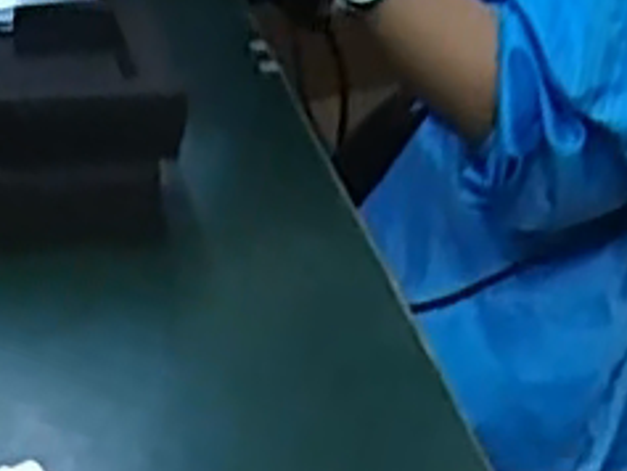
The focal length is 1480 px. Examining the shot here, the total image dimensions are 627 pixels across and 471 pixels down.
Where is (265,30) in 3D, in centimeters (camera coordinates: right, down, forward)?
(-2.9, -12.2, 88.2)

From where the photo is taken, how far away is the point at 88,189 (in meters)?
0.629

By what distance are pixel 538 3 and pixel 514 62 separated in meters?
0.035

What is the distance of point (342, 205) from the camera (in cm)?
68.6

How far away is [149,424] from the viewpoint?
1.683 feet

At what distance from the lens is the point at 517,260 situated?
85.6 centimetres

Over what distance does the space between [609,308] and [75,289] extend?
37.8cm

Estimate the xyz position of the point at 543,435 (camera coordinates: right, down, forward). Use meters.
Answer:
(0.124, 0.109, 0.830)

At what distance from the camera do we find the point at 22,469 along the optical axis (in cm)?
48.0

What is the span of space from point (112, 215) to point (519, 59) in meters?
0.241

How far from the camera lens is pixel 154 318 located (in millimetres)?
577

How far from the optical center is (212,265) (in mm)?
611

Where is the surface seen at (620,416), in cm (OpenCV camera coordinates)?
(16.9, 10.1, 85.0)

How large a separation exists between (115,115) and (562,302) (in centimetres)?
33.1

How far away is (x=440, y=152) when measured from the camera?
35.57 inches

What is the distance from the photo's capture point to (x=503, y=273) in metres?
0.858
